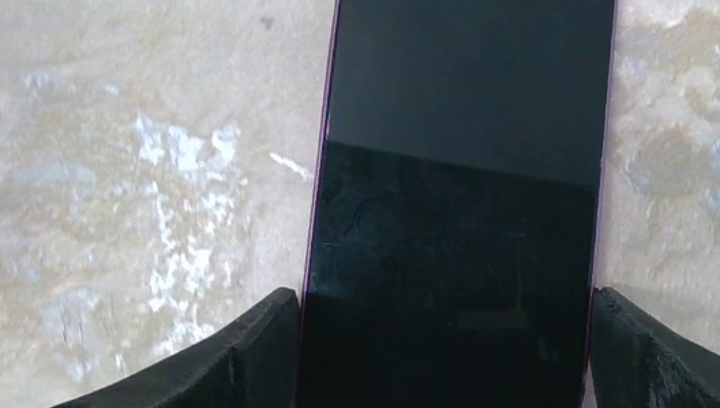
### The spot at pixel [647, 403] closer than the spot at pixel [546, 23]? Answer yes or no.
Yes.

### need distance the spot at pixel [647, 403] to the spot at pixel [546, 23]
Roughly is fine. Reply in plain English.
Measured in 3D, the distance from the spot at pixel [647, 403] to the spot at pixel [546, 23] is 98 millimetres.

### Let me know the depth of the spot at pixel [352, 23]. Roughly is fine. Reply in plain English.
The range from the camera to the spot at pixel [352, 23] is 158 millimetres.

### How far is the spot at pixel [14, 273] from me, looking through this camera? Roughly is fine. Reply in plain English.
Relative to the camera, the spot at pixel [14, 273] sits at a depth of 173 millimetres.

### Depth reading at the spot at pixel [532, 49]? Roughly is fine. Reply in plain English.
Along the camera's viewing axis, the spot at pixel [532, 49] is 150 millimetres out.

### Check: the spot at pixel [134, 292] nearer than 90 millimetres to camera? Answer yes or no.
No.

### How far is the spot at pixel [445, 295] from me, looking through this camera? Roughly is fine. Reply in plain English.
Measured from the camera, the spot at pixel [445, 295] is 146 millimetres away.

